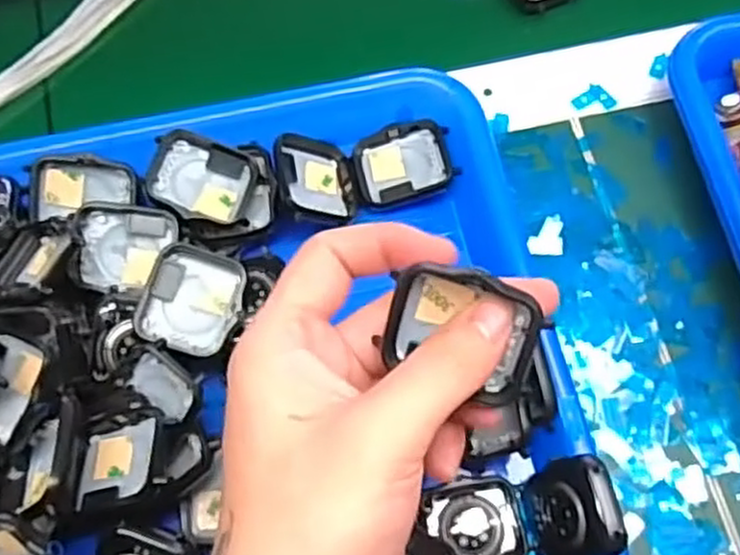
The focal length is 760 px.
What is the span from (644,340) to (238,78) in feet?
1.060

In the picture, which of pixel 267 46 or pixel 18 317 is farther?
pixel 267 46

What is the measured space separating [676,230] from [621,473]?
12.0 centimetres

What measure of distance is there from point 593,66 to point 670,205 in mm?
85

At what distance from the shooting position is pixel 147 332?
1.004 ft

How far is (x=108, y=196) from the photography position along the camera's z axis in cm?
34.7

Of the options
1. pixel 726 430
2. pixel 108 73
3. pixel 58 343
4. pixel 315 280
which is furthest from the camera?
pixel 108 73

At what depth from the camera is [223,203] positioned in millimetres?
339

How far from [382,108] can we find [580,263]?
0.117 metres

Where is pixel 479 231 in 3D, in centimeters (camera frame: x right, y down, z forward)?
(4.8, -2.0, 33.5)

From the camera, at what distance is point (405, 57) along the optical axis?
54.5 cm

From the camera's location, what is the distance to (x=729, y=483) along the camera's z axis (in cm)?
30.7

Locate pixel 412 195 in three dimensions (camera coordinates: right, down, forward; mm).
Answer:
(20, -38, 352)

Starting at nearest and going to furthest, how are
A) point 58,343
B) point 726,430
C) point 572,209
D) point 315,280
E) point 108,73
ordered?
point 315,280 < point 58,343 < point 726,430 < point 572,209 < point 108,73

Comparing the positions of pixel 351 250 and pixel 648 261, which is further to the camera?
pixel 648 261

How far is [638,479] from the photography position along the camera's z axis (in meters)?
0.310

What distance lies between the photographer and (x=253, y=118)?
34.8 cm

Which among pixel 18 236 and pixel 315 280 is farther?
pixel 18 236

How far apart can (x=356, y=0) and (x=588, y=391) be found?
32.8cm

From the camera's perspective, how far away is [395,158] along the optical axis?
0.361 metres

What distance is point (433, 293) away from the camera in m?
0.228

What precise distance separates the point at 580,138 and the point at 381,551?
0.829 ft

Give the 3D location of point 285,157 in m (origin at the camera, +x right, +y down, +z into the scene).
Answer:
(-0.037, -0.053, 0.343)
